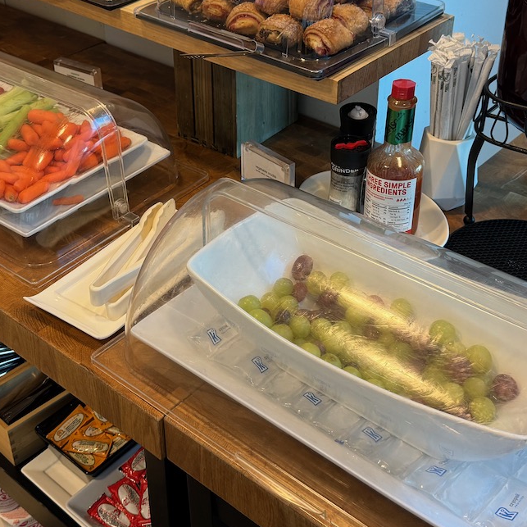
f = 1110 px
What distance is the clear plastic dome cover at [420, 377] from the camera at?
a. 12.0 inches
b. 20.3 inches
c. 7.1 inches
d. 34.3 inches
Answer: d
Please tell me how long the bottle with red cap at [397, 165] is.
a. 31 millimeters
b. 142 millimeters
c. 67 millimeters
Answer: b
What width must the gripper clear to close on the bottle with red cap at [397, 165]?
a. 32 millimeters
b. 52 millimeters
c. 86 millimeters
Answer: b
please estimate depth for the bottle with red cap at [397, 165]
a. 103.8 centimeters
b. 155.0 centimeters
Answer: a
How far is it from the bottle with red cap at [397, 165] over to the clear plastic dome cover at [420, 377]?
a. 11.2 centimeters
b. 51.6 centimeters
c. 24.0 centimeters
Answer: c
